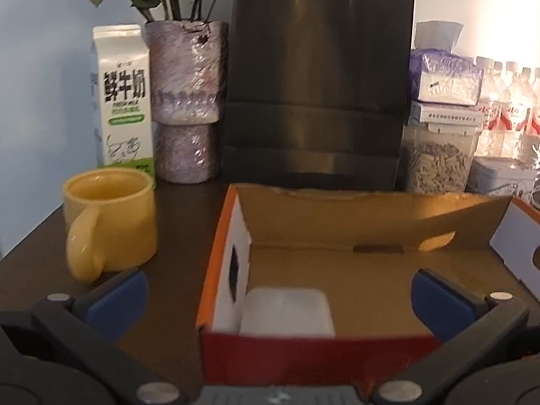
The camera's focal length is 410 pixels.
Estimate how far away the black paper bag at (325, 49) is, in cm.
57.3
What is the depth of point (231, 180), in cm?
61.0
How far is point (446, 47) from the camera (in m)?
0.535
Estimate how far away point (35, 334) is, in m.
0.077
